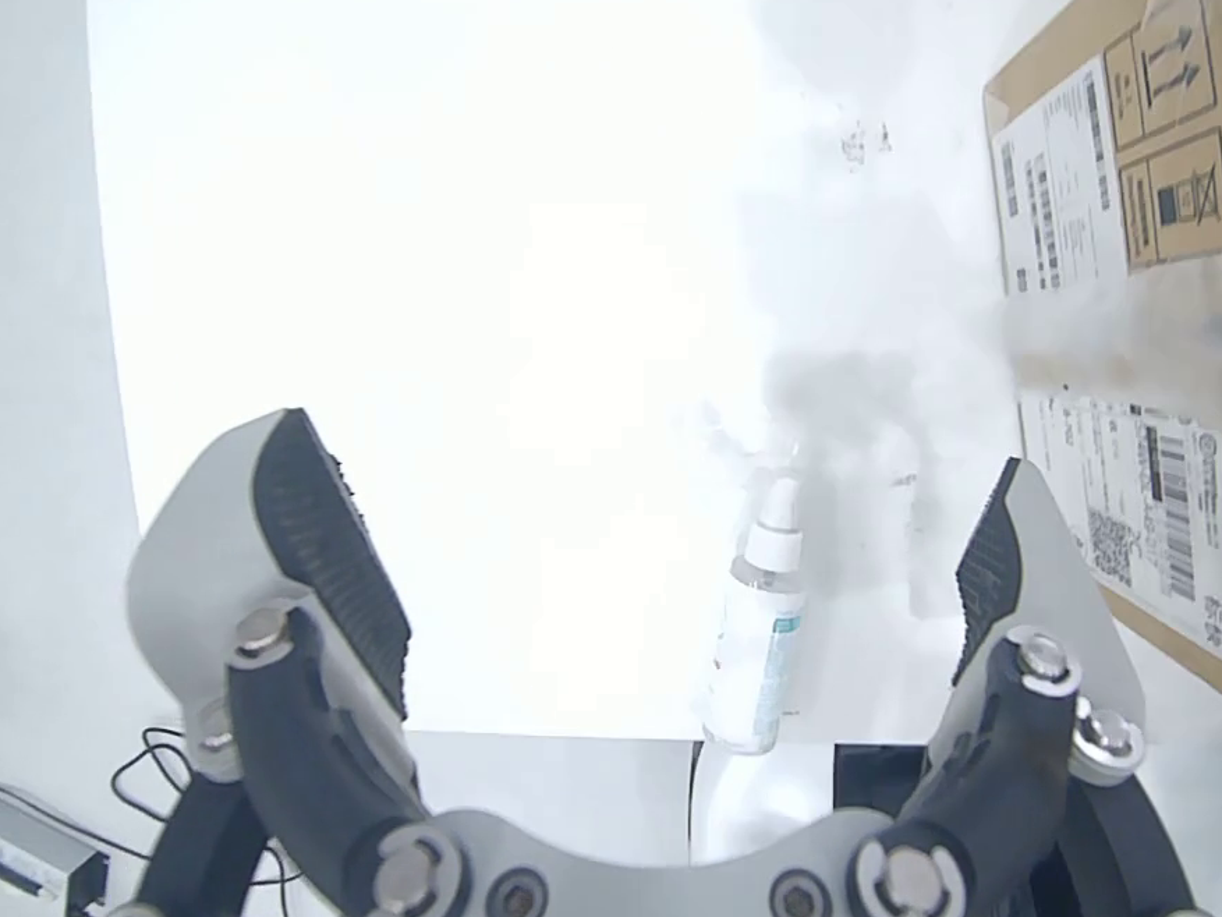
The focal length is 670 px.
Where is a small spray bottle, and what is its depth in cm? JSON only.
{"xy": [757, 651], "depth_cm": 32.0}
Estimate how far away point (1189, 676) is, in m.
0.34
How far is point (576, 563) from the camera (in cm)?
35.8
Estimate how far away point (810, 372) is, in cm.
33.5
